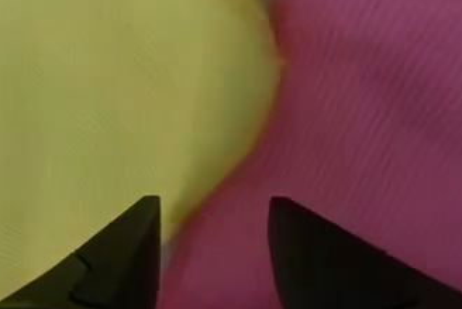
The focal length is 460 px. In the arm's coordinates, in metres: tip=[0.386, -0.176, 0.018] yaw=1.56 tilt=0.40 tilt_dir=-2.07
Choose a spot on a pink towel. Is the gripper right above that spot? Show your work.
Pink towel: at (434, 126)
Spot straight below the gripper: (242, 201)
Error right in the image ≈ 0.046 m
Error up in the image ≈ 0.023 m
Image right, in the arm's axes = (cos(yaw), sin(yaw)) = (cos(1.56), sin(1.56)) = (0.011, 1.000)
Image up, in the arm's axes = (-sin(yaw), cos(yaw)) = (-1.000, 0.011)
Move = error right · image right + error up · image up = 0.046 · (0.011, 1.000) + 0.023 · (-1.000, 0.011) = (-0.022, 0.046) m
Target = tip + move = (0.386, -0.176) + (-0.022, 0.046) = (0.364, -0.130) m
Length of the move = √((-0.022)² + 0.046²) = 0.051 m
Lined up (within 0.02 m)? 0.051 ≥ 0.02, so no
